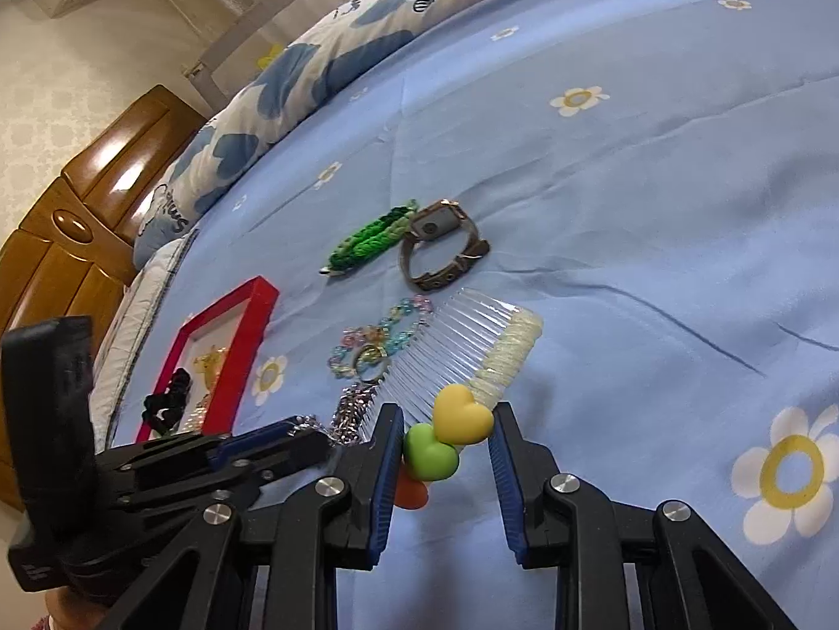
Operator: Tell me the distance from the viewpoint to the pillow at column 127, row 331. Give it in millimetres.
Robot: 622 millimetres.
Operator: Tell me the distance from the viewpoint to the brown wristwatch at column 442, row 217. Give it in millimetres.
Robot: 254 millimetres.
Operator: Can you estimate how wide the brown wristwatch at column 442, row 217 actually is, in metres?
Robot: 0.057 metres.
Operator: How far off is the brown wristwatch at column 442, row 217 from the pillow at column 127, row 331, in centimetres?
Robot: 78.6 centimetres.
